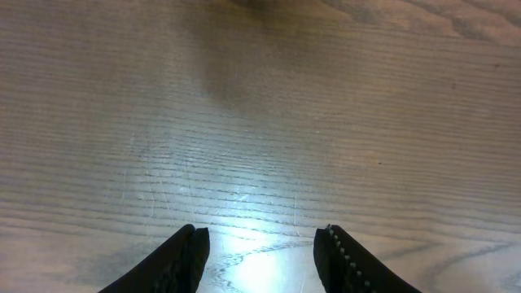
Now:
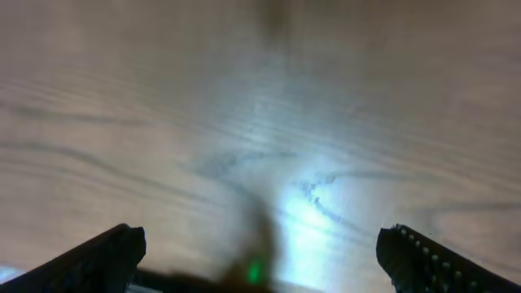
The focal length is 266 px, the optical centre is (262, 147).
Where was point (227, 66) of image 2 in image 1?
[101, 158]
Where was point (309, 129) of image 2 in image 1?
[205, 212]
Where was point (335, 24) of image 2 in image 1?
[212, 107]
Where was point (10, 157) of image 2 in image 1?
out of view
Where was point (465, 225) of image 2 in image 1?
hidden
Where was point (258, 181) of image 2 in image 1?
hidden
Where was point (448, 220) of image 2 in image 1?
hidden
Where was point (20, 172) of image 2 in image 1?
out of view
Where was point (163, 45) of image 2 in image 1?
[14, 143]
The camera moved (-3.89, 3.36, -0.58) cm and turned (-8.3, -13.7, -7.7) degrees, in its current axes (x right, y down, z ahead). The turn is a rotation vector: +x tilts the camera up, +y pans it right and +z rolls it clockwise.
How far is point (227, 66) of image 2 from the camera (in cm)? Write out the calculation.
Same point in image 1: (101, 158)
Lens distortion: small
With the camera's turn undone = (101, 158) rotated by (8.3, 13.7, 7.7) degrees = (180, 104)
Shift in x = 180 - 227 = -47 px
Pixels from centre = 180 - 262 = -82 px
Depth = (focal length · move right - pixels from centre · move ahead) / shift = (266 · (-3.89) - (-82) · (-0.58)) / (-47) = (-1034.74 - 47.56) / (-47) = -1082.3 / (-47) = 23.0 cm
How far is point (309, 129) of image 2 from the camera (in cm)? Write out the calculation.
Same point in image 1: (205, 212)
Lens distortion: small
With the camera's turn undone = (205, 212) rotated by (8.3, 13.7, 7.7) degrees = (265, 168)
Shift in x = 265 - 309 = -44 px
Pixels from centre = 265 - 262 = 3 px
Depth = (focal length · move right - pixels from centre · move ahead) / shift = (266 · (-3.89) - 3 · (-0.58)) / (-44) = (-1034.74 - (-1.74)) / (-44) = -1033 / (-44) = 23.5 cm
